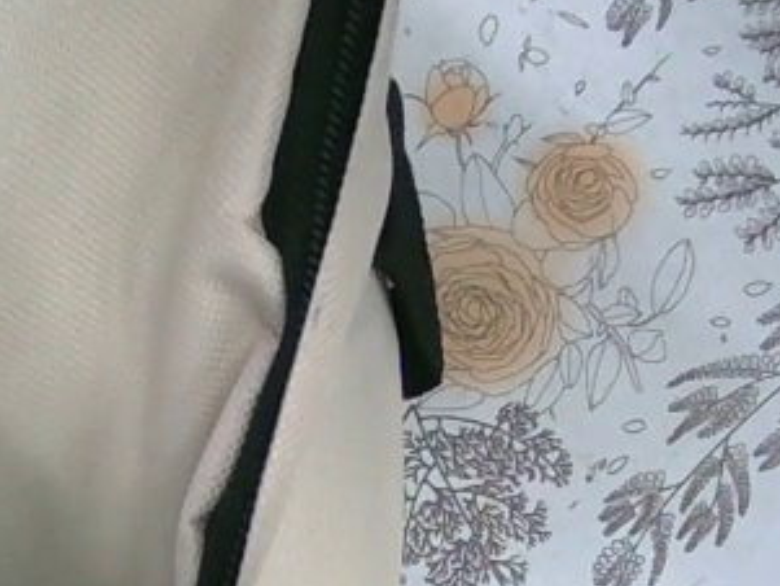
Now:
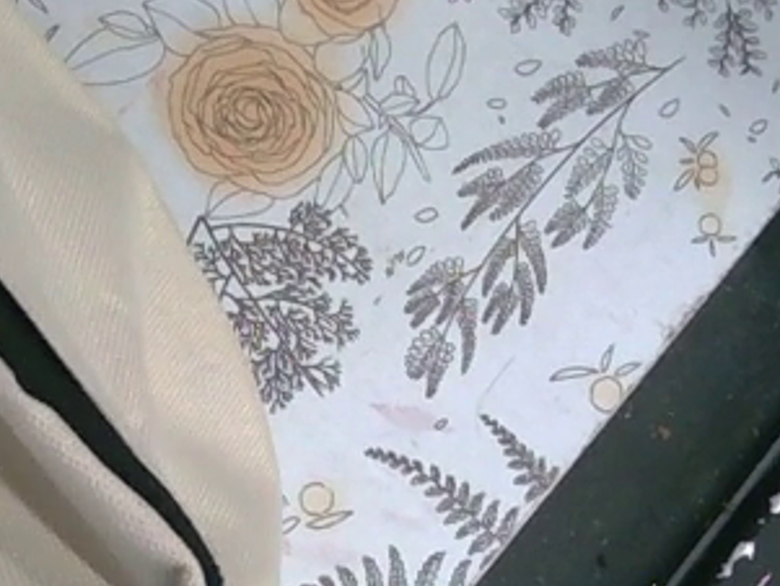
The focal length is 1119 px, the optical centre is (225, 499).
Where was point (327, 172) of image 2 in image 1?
[540, 375]
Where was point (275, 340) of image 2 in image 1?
[468, 533]
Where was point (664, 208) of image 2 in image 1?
out of view
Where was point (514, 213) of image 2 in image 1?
[724, 433]
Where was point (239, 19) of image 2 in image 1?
[474, 220]
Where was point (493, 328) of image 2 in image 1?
[687, 545]
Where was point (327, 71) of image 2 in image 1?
[553, 276]
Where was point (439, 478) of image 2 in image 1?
out of view
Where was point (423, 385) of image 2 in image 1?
out of view
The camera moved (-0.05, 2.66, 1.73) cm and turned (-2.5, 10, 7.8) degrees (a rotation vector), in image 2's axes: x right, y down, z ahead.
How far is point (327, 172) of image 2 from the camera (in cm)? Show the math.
Match in image 1: (540, 375)
Lens distortion: small
Without the rotation = (540, 375) rotated by (2.5, -10, -7.8) degrees = (317, 302)
Parallax in y = 302 - 172 = 130 px
Pixels from centre = 302 - 499 = -197 px
Depth = (focal length * move down - pixels from centre * move ahead) / parallax = (1119 * 2.66 - (-197) * 1.73) / 130 = (2976.54 - (-340.81)) / 130 = 3317.35 / 130 = 25.5 cm
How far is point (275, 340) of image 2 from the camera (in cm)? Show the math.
Match in image 1: (468, 533)
Lens distortion: small
Without the rotation = (468, 533) rotated by (2.5, -10, -7.8) degrees = (269, 465)
Parallax in y = 465 - 340 = 125 px
Pixels from centre = 465 - 499 = -34 px
Depth = (focal length * move down - pixels from centre * move ahead) / parallax = (1119 * 2.66 - (-34) * 1.73) / 125 = (2976.54 - (-58.82)) / 125 = 3035.36 / 125 = 24.3 cm
